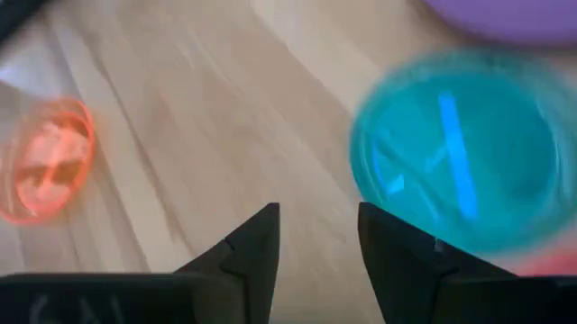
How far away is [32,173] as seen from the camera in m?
0.355

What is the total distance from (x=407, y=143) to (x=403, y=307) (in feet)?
0.595

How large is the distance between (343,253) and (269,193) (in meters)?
0.080

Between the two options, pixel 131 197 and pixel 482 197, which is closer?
pixel 482 197

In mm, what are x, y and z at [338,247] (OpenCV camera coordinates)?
(38, 66, 228)

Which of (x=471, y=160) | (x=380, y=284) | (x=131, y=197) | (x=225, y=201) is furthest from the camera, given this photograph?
(x=131, y=197)

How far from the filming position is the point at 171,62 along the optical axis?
0.336 m

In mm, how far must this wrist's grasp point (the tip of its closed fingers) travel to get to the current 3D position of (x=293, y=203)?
140

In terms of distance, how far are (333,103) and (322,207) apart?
0.094m

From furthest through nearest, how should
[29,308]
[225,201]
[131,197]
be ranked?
[131,197], [225,201], [29,308]

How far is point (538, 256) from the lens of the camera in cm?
18.6

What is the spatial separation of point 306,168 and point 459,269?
196mm

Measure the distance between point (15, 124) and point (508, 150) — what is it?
56.0 centimetres

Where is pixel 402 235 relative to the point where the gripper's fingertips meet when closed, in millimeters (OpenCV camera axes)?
(19, 1, -32)

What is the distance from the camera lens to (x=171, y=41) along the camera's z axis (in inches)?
13.63

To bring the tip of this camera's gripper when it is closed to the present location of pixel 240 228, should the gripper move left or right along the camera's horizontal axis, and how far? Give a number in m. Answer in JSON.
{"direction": "left", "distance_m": 0.024}

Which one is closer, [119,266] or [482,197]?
[482,197]

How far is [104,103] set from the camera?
1.151ft

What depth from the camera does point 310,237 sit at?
0.237 metres

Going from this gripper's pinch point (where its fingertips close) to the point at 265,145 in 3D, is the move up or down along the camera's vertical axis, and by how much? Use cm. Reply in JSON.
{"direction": "up", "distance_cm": 3.5}

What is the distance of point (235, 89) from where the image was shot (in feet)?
0.980

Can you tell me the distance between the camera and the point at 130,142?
32.1 centimetres

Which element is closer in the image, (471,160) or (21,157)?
(471,160)

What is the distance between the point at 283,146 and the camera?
10.47 inches

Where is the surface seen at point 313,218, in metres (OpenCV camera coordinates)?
(0.019, 0.045, 0.240)

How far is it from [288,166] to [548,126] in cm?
19.4

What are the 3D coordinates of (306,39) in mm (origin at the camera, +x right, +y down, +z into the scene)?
(17, -124, 291)
